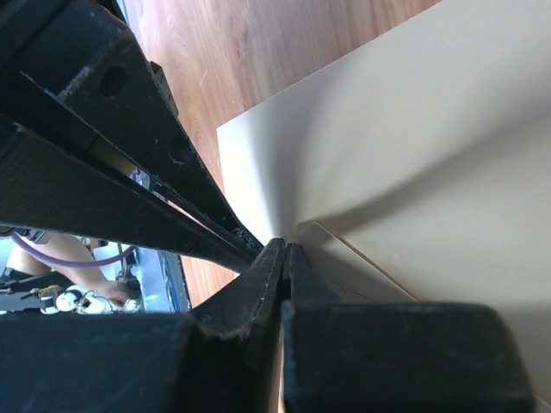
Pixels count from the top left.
The distance from the camera to point [181, 285] exceeds that to point [325, 244] by 29.9 centimeters.
From the viewpoint of this photo, point [112, 237] is 10.7 centimeters away.
Between point [520, 175] and point [93, 310], the one that lies farther from the camera is point [93, 310].
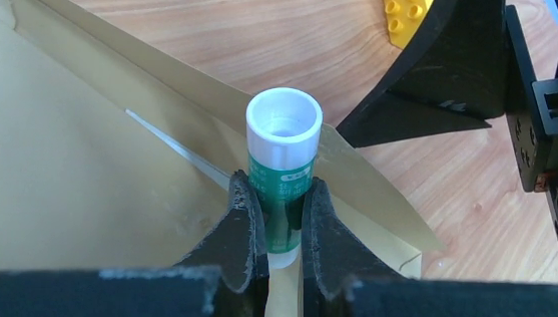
From the viewpoint of this photo, point [113, 127] is 15.5 centimeters away.
Between point [170, 193] and point [145, 281], the one that lies farther from the camera is point [170, 193].
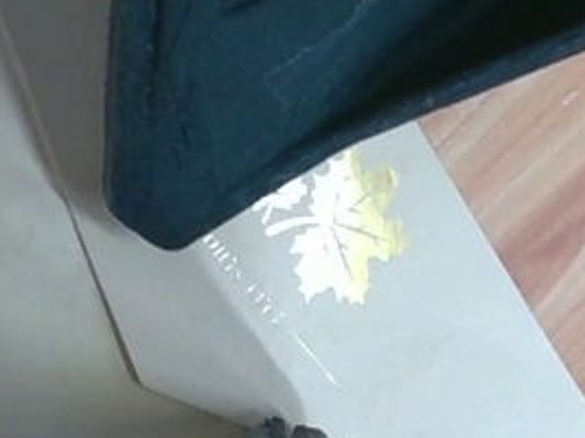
From the viewpoint of this photo, point [513, 255] is 17.1 centimeters away.
Between point [415, 364] and point [167, 432], the one that lies farther from the camera is point [415, 364].
